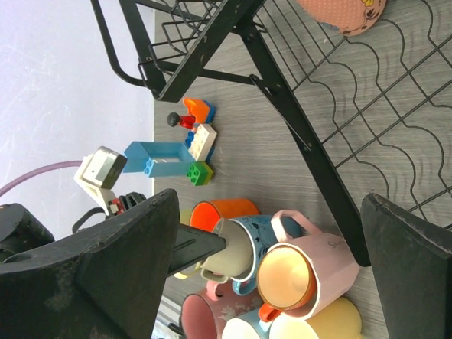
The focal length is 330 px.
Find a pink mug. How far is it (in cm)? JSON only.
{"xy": [323, 249], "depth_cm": 37.3}
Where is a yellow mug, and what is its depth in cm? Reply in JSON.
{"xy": [335, 324], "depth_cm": 38.1}
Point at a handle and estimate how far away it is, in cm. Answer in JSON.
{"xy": [294, 214], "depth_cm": 41.0}
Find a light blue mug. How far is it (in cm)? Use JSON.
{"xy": [256, 223], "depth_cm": 42.1}
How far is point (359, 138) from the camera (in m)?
0.404
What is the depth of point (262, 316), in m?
0.351
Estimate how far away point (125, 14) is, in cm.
31.5
